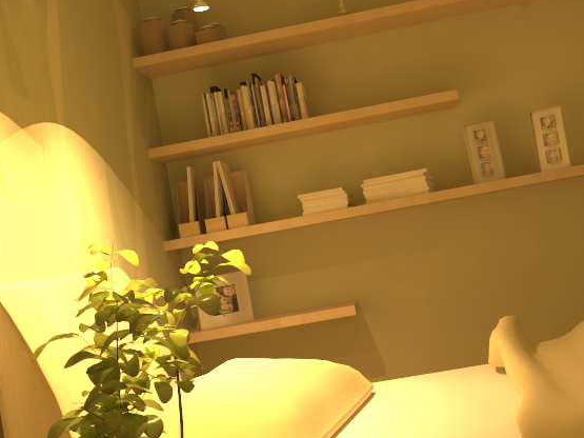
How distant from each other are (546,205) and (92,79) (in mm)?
2032

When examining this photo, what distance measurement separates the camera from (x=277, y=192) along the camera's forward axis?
4221mm

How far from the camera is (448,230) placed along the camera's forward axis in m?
4.14

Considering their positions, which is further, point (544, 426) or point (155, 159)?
point (155, 159)

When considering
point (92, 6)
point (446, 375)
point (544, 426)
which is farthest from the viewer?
point (92, 6)

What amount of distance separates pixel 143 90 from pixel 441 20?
4.48 feet

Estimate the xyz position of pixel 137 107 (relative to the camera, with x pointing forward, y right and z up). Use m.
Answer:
(3.93, -0.66, 0.47)

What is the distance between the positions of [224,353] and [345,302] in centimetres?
60

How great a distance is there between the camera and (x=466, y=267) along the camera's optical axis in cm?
413

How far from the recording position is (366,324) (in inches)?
164

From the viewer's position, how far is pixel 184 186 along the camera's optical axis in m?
4.22

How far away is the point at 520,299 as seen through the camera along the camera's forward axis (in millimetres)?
4100

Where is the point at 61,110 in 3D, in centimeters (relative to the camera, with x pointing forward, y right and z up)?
(296, -73, 35)

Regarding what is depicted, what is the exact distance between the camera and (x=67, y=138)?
2972 mm

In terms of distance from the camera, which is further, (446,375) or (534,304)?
(534,304)

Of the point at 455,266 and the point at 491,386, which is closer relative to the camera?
the point at 491,386

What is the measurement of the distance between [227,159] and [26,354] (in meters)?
2.26

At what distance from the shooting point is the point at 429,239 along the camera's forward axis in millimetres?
4145

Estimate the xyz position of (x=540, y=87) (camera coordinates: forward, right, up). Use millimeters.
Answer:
(4098, 1095, 578)

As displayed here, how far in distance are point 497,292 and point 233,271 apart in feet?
3.86

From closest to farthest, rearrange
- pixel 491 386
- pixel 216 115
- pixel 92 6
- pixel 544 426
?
pixel 544 426 < pixel 491 386 < pixel 92 6 < pixel 216 115

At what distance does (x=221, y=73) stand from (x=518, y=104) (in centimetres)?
134

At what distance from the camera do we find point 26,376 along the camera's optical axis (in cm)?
208
